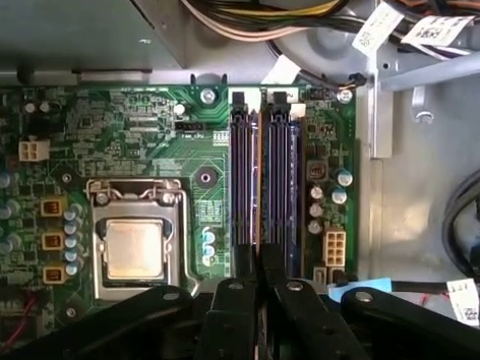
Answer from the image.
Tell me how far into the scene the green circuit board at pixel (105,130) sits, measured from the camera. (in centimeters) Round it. ~21 cm
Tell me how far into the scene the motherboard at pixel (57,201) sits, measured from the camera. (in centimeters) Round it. ~21 cm
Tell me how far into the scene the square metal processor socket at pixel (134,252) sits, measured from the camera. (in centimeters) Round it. ~21 cm
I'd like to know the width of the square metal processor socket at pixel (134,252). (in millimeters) ~31 mm
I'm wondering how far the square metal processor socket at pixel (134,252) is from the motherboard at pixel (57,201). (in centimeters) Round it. ~5 cm
